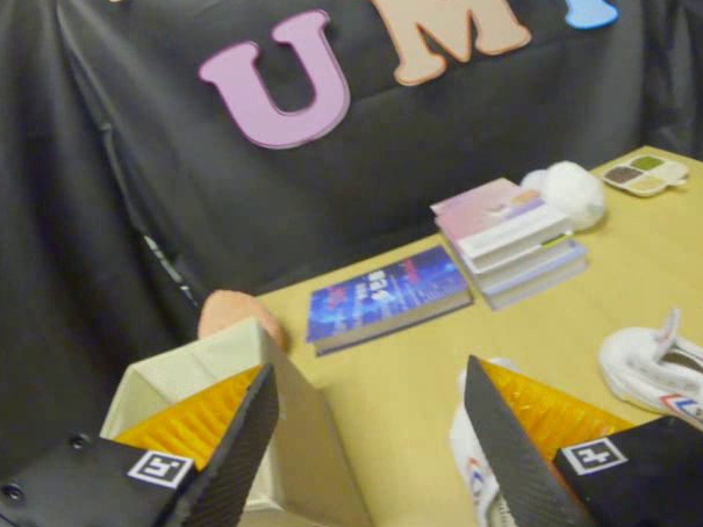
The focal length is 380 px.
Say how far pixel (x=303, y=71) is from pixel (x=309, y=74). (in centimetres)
1.6 centimetres

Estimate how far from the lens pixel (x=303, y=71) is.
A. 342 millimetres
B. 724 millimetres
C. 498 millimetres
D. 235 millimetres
B

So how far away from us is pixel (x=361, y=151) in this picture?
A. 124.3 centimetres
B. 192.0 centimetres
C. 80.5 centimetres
C

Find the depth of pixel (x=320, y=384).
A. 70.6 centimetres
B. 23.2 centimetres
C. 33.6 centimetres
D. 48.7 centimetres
D

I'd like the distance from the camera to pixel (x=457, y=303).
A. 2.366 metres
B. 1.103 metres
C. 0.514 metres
C

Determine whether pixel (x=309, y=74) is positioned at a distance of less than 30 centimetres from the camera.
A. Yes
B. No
B

